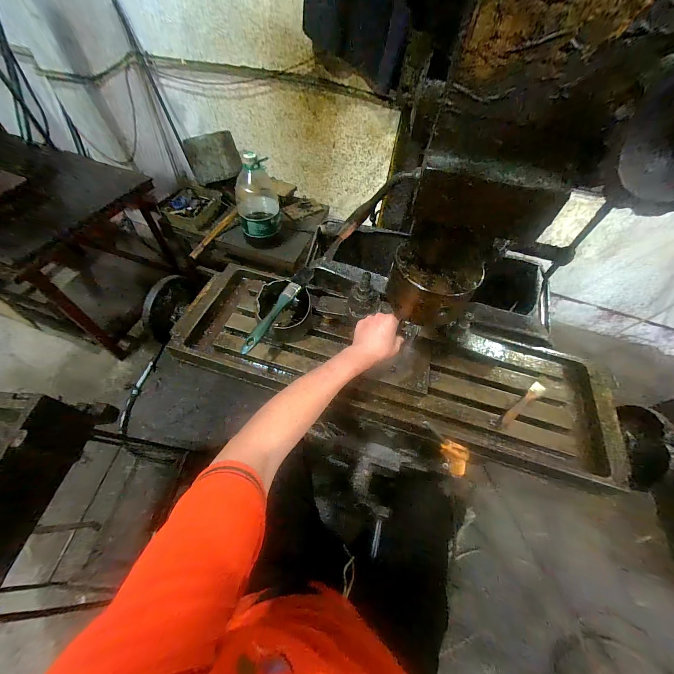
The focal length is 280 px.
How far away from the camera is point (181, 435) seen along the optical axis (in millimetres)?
1385

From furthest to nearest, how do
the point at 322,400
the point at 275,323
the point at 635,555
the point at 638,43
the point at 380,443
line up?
the point at 635,555 → the point at 380,443 → the point at 275,323 → the point at 322,400 → the point at 638,43

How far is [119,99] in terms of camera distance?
4.610ft

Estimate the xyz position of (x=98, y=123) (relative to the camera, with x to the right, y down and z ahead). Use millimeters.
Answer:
(-1281, -1151, 1527)

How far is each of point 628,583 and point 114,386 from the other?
2323 millimetres

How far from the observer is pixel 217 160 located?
1.339 meters

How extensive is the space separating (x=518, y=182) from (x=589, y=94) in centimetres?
6.1

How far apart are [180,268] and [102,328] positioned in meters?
0.518

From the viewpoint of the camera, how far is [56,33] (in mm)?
1215

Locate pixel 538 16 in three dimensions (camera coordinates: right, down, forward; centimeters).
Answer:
(12.3, -19.5, 17.3)

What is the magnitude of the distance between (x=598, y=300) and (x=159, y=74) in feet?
8.652

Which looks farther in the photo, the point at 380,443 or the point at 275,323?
the point at 380,443

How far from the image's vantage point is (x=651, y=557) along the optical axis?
3.607 ft

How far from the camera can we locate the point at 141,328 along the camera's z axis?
148.8 centimetres

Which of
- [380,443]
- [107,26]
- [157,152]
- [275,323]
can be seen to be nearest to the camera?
[275,323]

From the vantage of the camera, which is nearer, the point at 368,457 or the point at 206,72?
the point at 368,457

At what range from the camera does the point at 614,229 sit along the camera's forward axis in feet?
4.347

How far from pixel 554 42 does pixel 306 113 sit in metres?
1.491

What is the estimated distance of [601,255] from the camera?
143.7cm

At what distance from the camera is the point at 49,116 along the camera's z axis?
1.764 meters

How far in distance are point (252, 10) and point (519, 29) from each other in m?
1.519

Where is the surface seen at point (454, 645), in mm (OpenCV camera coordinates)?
(428, 1127, 1035)
